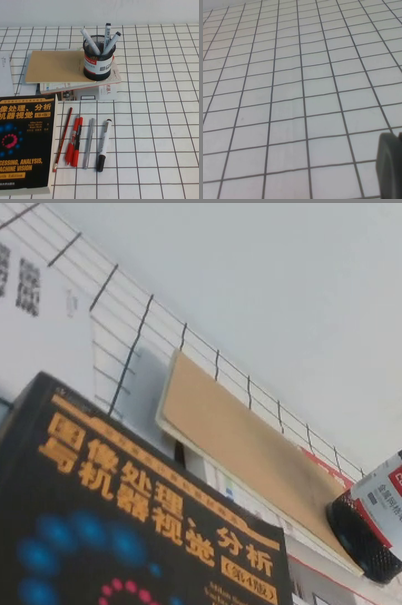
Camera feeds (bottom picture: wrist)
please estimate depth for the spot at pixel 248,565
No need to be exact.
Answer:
The spot at pixel 248,565 sits about 39 cm away.
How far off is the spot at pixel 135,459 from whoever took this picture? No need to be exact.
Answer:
About 39 cm from the camera.
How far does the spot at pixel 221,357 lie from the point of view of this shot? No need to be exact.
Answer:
About 75 cm from the camera.
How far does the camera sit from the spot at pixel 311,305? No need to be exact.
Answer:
That's 73 cm.
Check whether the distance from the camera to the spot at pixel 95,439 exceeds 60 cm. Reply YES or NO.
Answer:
NO
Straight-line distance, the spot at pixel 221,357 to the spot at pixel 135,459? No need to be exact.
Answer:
38 cm
